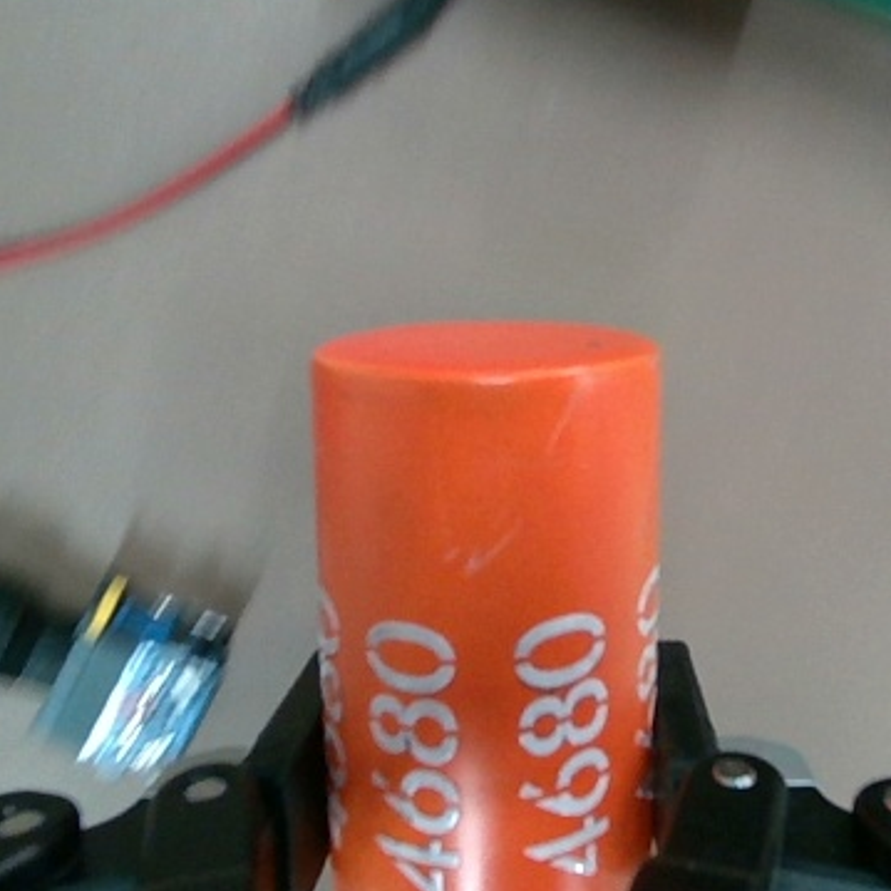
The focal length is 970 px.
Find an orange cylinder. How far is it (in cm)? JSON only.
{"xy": [490, 445], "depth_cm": 10.4}
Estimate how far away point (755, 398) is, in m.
0.312
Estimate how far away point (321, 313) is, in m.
0.273
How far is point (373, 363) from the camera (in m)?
0.108
